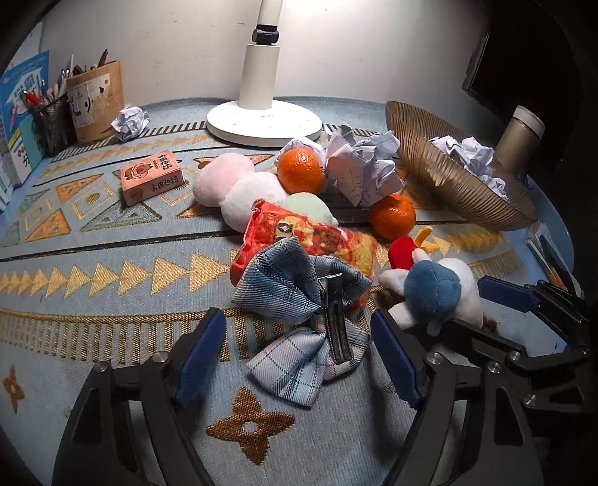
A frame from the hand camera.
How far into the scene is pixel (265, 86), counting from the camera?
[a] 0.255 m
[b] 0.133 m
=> [a] 0.255 m
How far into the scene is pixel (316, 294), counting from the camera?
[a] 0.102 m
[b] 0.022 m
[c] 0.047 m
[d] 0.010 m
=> [a] 0.102 m
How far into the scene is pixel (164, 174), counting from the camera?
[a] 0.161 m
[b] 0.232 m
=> [a] 0.161 m
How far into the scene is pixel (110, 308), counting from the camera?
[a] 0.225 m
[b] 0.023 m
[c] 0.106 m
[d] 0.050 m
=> [c] 0.106 m
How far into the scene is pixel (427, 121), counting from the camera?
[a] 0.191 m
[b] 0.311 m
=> [b] 0.311 m
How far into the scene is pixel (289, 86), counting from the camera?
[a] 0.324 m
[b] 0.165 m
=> [a] 0.324 m
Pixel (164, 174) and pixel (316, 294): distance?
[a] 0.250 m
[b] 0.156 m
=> [b] 0.156 m
